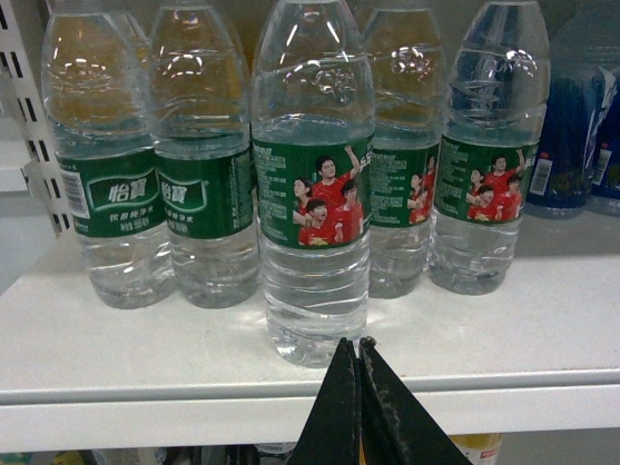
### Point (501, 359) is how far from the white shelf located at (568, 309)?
8.4 centimetres

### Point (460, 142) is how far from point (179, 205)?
18.7 centimetres

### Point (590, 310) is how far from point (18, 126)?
60.3 centimetres

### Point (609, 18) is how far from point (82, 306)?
50.3 centimetres

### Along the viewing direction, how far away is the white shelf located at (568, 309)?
32.1 centimetres

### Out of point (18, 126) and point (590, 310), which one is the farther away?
point (18, 126)

